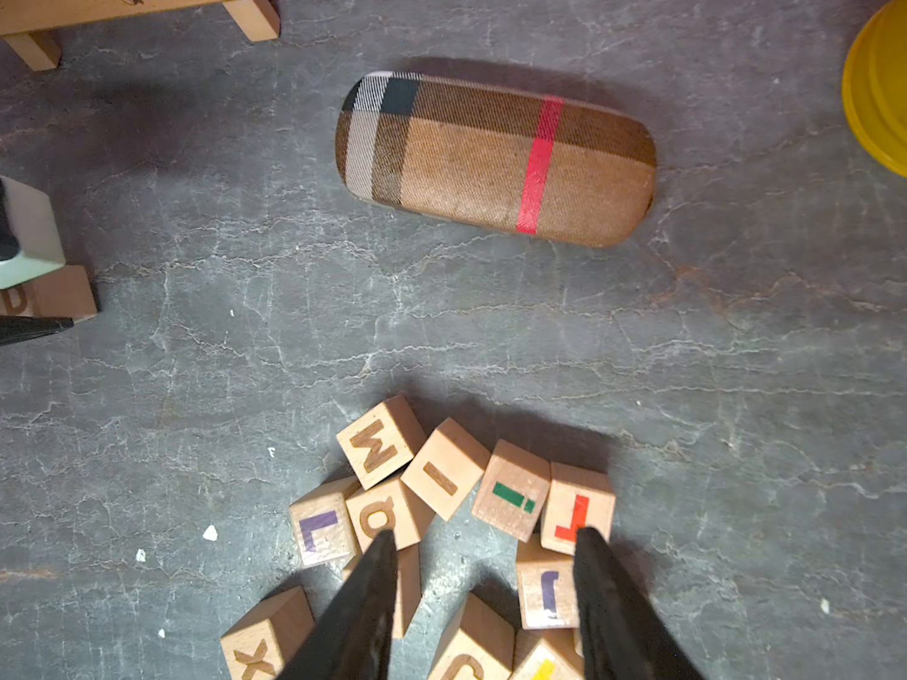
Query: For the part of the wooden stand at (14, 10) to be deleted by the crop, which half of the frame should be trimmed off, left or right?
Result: left
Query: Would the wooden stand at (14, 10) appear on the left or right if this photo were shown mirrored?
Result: right
